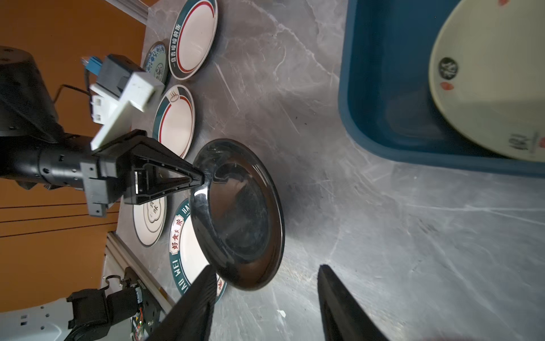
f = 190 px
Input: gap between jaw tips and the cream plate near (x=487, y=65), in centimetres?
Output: around 22.3 centimeters
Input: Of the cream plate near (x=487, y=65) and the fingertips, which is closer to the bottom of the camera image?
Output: the fingertips
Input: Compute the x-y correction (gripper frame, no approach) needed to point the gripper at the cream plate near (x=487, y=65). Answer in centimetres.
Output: right: 17.7 centimeters, then up: 8.5 centimeters
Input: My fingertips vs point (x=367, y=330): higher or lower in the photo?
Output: higher
